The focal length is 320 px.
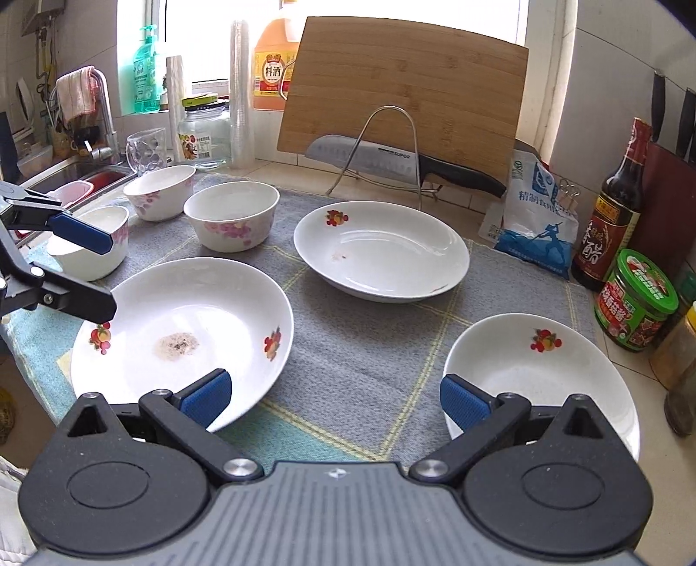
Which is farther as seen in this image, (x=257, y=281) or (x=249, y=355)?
(x=257, y=281)

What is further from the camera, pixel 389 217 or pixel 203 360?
pixel 389 217

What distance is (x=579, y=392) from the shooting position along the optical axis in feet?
0.718

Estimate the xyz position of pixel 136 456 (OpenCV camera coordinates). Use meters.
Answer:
(-0.041, 0.032, 0.051)

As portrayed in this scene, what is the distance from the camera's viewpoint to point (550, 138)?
1.295 feet

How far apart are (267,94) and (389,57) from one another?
0.264 metres

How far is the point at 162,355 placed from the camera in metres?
0.230

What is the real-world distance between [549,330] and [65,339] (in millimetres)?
453

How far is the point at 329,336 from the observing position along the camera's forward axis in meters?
0.265

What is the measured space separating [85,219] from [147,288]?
179mm

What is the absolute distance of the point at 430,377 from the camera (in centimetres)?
23.8

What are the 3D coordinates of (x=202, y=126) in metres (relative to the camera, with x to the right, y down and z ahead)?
(-0.252, -0.323, 0.513)

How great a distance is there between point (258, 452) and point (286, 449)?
0.019 metres

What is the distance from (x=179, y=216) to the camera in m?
0.409

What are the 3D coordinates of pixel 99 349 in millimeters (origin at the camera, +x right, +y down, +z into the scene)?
(-194, 42, 212)

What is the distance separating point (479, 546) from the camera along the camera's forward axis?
1.33 inches

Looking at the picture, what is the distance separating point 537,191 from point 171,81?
0.702m

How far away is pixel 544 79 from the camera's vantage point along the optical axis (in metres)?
0.373

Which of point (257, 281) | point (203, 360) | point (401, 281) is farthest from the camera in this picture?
point (401, 281)

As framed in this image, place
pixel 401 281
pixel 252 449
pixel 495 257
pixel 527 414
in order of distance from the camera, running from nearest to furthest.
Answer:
1. pixel 527 414
2. pixel 252 449
3. pixel 401 281
4. pixel 495 257

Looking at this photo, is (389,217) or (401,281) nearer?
(401,281)

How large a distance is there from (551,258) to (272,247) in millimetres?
347

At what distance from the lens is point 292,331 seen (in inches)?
8.74
